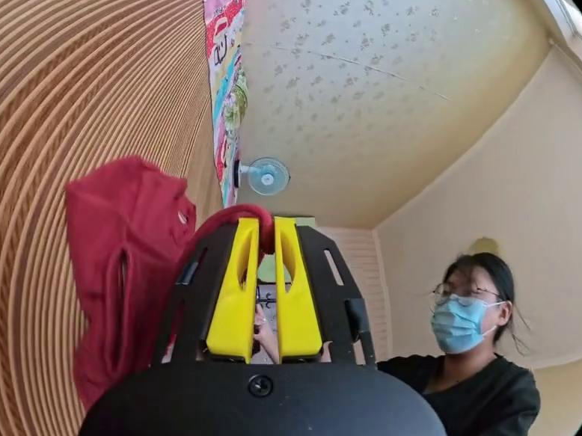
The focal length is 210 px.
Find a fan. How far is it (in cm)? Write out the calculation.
Location: (265, 176)
Endpoints: (259, 159), (266, 195)
Apparent span = sqrt((266 - 259)^2 + (195 - 159)^2) = 37 px
Physical span ≈ 36.5 cm
Distance = focal length * physical span / apparent span = 210 * 36.5 / 37 = 207.2 cm
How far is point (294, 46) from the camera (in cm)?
113.7
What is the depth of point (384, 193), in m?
2.88
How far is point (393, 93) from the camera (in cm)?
142.1
